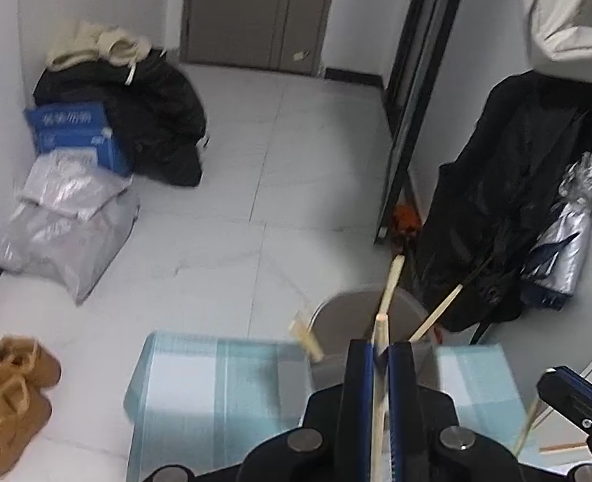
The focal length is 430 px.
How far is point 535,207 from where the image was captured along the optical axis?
0.518 meters

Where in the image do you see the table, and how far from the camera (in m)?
(210, 403), 0.430 m

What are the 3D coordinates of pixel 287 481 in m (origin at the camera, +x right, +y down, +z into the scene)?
(-0.003, 0.043, 0.070)

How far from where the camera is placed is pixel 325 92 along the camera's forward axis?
2264 millimetres

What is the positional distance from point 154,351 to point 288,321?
61.6cm

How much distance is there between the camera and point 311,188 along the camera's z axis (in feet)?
5.012

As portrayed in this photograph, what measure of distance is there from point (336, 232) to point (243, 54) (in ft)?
5.204

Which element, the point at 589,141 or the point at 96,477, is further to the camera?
the point at 96,477

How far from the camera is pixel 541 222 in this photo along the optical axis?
1.723ft

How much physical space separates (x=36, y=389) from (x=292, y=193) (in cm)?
103.2

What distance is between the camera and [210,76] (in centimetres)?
227.9

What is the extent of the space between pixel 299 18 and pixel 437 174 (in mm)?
1525

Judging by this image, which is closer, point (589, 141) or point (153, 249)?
point (589, 141)

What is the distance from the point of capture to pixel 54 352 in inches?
35.48

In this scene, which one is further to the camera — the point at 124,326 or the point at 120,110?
the point at 120,110

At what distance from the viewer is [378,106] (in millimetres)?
2202

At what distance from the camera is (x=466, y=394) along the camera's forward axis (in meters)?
0.460

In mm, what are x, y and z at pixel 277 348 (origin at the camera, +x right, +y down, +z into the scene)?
(-24, 125, 496)
